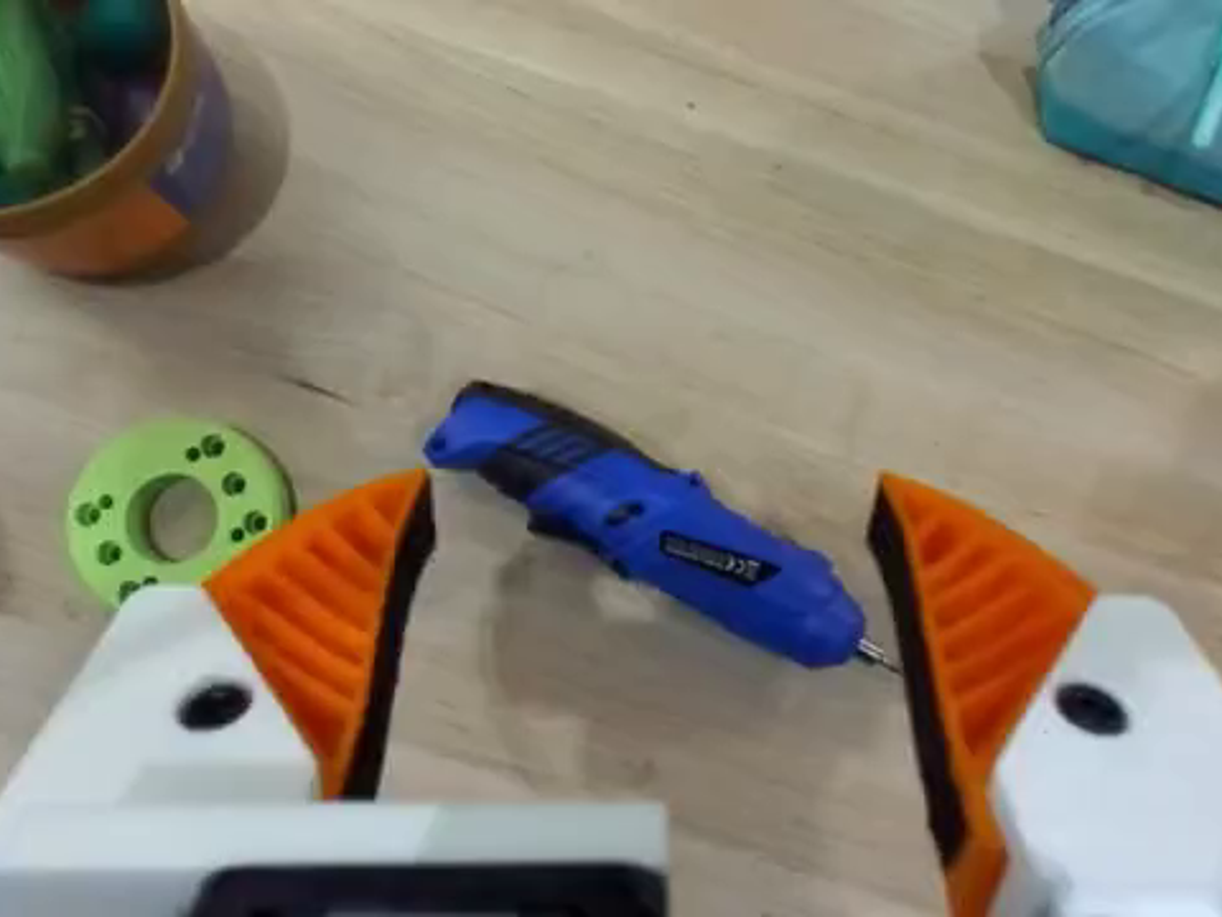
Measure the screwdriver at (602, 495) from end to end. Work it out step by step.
True size ≈ 19.9 cm
Edges: (445, 415), (866, 631)
Size in pixels = sqrt((866 - 445)^2 + (631 - 415)^2) = 473 px
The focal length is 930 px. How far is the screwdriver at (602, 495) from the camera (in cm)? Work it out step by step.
Distance = focal length * true size / size in pixels = 930 * 19.9 / 473 = 39.1 cm
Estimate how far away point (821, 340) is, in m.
0.45
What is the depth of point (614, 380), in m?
0.44
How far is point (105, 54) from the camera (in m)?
0.38
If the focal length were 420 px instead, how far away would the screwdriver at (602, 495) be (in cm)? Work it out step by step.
Distance = focal length * true size / size in pixels = 420 * 19.9 / 473 = 17.7 cm
